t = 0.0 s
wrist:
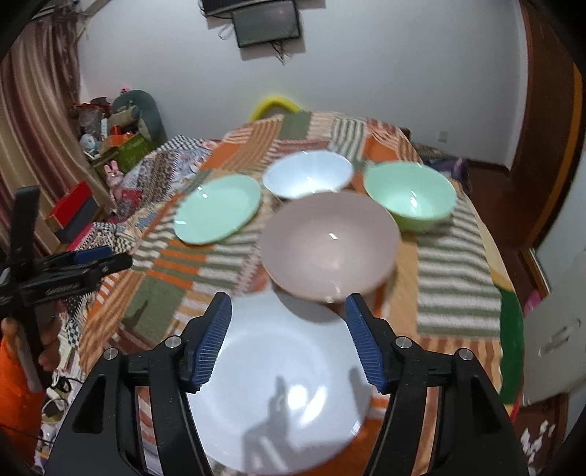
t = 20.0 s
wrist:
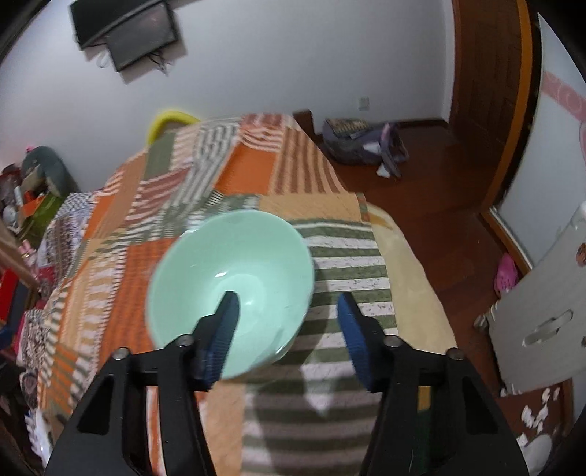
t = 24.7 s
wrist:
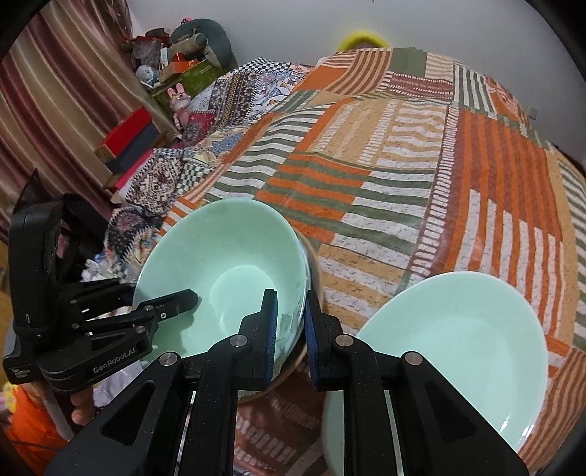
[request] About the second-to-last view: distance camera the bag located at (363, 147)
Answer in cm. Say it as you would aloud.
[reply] ninety-nine centimetres
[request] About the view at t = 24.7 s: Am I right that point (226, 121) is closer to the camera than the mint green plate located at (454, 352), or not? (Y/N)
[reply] N
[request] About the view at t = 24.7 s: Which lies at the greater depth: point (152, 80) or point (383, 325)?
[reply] point (152, 80)
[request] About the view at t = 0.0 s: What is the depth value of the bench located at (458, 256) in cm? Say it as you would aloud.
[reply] twenty-one centimetres
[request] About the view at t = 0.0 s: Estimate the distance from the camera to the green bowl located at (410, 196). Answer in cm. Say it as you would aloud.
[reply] twenty-nine centimetres
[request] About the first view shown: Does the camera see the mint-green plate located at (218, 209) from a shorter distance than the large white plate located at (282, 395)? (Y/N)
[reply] N
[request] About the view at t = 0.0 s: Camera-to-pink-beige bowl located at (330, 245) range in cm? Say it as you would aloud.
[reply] twenty-six centimetres
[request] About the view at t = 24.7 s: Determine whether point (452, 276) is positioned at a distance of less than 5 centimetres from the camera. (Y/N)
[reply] N
